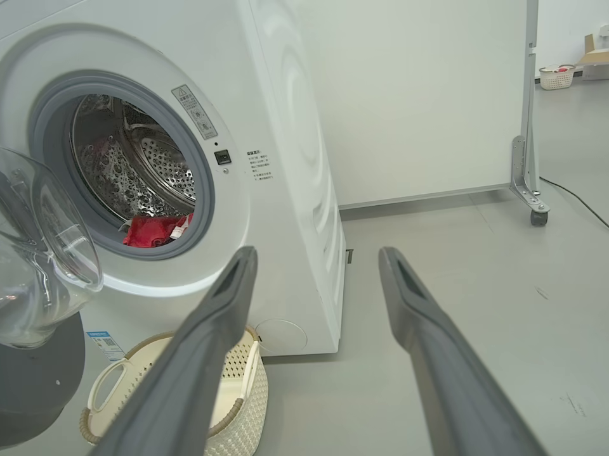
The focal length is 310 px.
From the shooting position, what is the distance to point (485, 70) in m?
0.87

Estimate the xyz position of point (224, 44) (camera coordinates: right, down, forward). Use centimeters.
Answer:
(-9.6, -22.2, 39.4)

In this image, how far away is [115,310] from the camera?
64.5cm

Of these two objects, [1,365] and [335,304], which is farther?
[335,304]

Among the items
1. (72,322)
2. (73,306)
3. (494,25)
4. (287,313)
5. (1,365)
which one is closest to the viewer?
(1,365)

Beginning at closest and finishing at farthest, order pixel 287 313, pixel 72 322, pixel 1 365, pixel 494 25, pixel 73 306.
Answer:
pixel 1 365 → pixel 73 306 → pixel 72 322 → pixel 287 313 → pixel 494 25

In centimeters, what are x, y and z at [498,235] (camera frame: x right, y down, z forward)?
(57.4, 2.1, 92.7)

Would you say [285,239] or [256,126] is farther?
[285,239]

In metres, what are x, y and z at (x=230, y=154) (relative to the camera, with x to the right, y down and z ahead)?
(-0.110, -0.109, 0.475)

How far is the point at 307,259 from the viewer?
530mm

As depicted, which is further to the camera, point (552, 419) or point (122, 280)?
point (122, 280)

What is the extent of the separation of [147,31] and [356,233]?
0.87 meters

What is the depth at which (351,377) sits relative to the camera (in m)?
0.61

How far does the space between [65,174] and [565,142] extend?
1.88m

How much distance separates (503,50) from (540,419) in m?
0.88

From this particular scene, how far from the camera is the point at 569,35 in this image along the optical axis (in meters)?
2.37

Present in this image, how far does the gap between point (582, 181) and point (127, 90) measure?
1384mm

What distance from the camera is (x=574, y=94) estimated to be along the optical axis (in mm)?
2180

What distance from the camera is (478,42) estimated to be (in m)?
0.84

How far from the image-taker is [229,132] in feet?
1.49

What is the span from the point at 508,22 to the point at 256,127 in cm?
79.3

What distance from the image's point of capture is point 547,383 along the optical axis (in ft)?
1.67

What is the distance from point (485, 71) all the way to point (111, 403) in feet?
3.81
